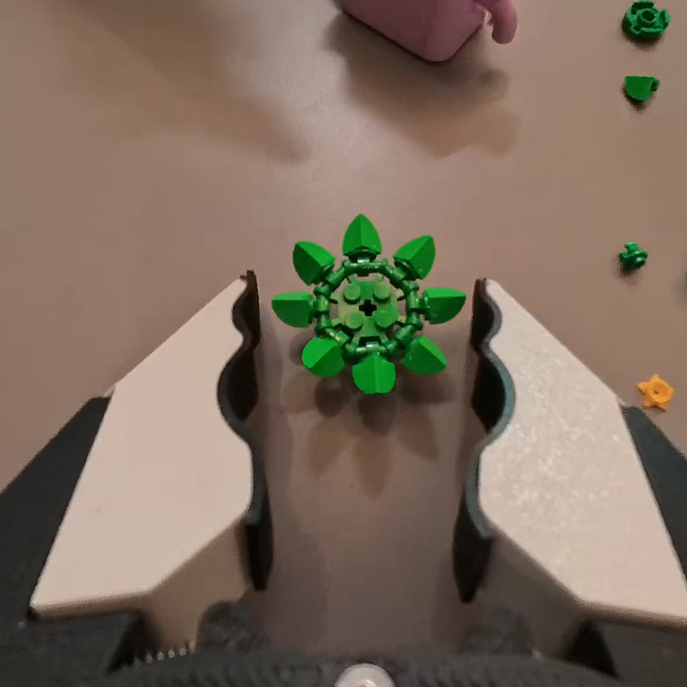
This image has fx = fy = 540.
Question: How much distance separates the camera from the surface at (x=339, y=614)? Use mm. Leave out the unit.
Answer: 139

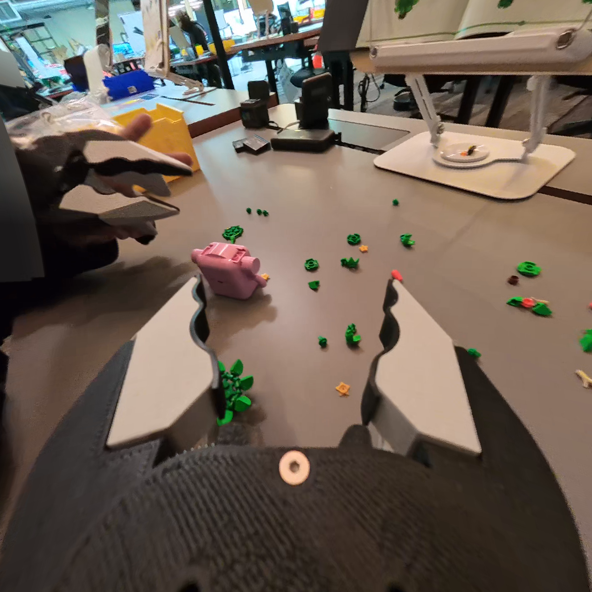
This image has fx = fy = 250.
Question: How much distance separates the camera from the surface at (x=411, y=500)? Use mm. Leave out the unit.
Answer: 45

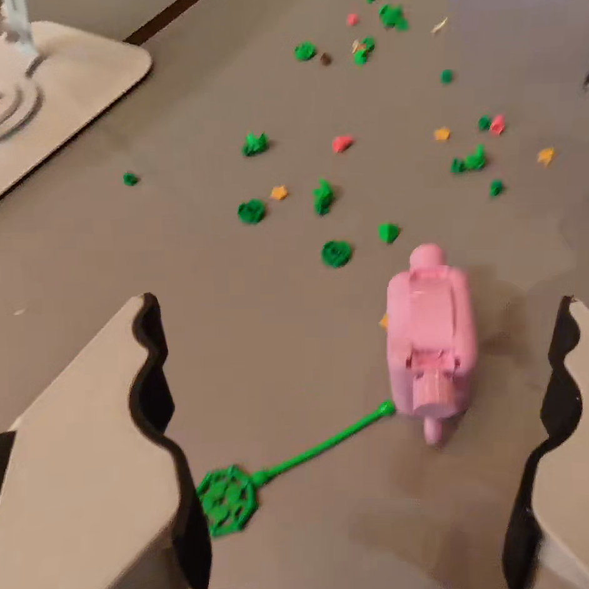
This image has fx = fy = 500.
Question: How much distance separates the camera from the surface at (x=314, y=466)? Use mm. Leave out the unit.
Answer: 215

